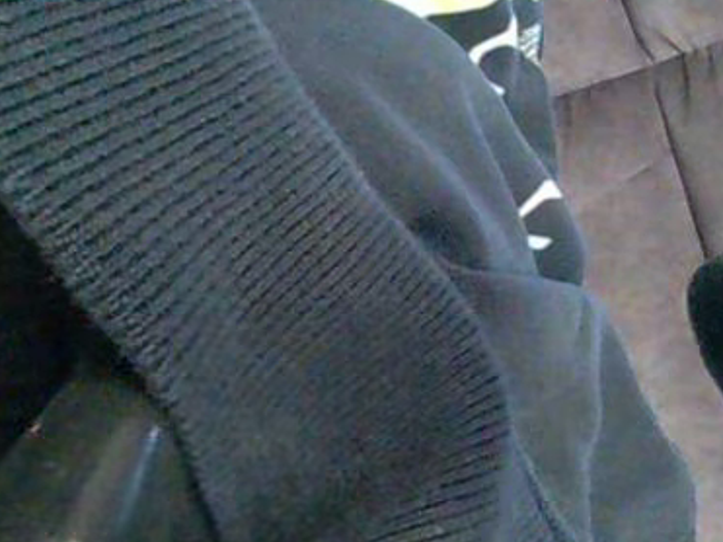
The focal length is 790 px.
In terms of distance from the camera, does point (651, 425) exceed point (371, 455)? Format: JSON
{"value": true}
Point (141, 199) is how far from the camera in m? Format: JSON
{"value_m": 0.068}
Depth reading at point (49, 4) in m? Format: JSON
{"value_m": 0.066}
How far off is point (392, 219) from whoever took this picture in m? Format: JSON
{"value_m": 0.087}
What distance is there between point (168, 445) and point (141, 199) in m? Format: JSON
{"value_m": 0.021}
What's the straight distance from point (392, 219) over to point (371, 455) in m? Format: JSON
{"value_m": 0.025}
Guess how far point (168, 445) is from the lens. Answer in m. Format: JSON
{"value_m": 0.066}
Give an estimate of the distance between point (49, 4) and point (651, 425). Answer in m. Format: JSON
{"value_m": 0.155}
